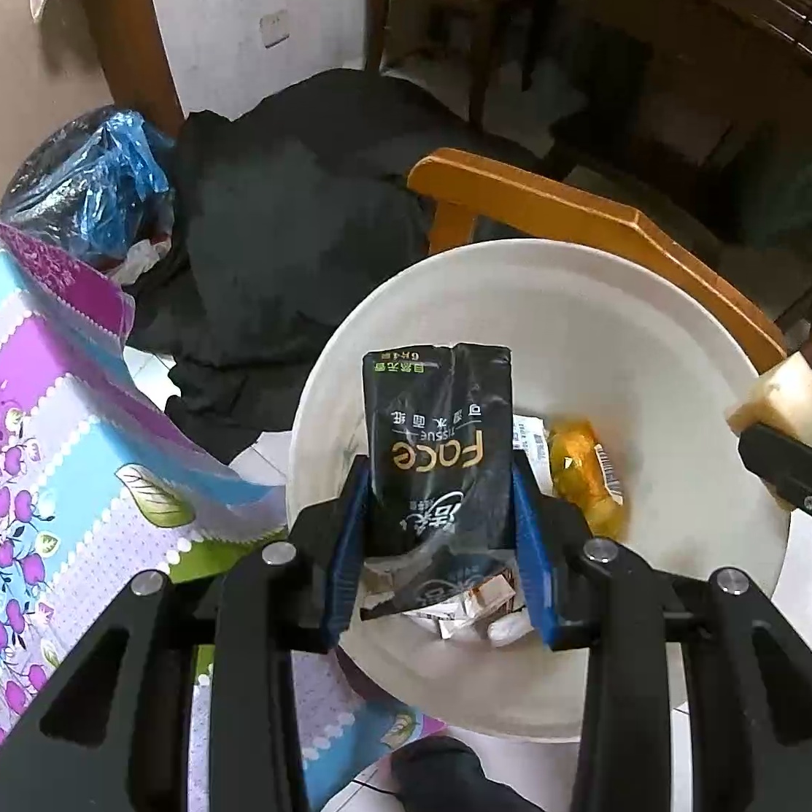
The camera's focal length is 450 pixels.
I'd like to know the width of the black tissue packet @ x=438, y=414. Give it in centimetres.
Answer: About 3.3 cm
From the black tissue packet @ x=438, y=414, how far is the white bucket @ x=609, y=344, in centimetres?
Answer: About 19.4 cm
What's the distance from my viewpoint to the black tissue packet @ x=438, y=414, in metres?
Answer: About 0.114 m
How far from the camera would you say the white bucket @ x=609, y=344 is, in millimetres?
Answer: About 273 mm
